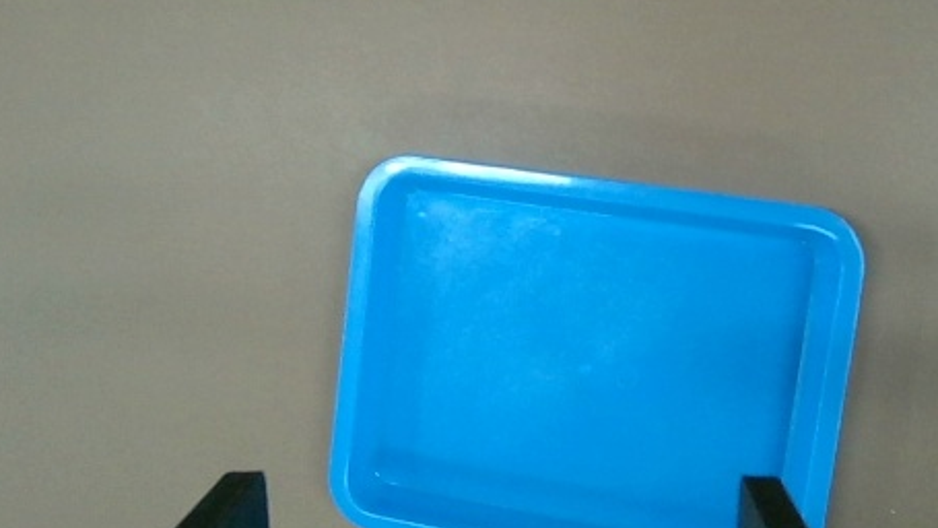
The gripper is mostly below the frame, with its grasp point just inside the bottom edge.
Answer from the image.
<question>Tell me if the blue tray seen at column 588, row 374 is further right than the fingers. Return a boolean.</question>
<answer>true</answer>
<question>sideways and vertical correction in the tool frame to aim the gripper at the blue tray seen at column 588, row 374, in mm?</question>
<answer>right by 34 millimetres, down by 80 millimetres</answer>
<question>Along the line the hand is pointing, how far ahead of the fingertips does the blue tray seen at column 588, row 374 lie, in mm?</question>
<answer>approx. 384 millimetres</answer>
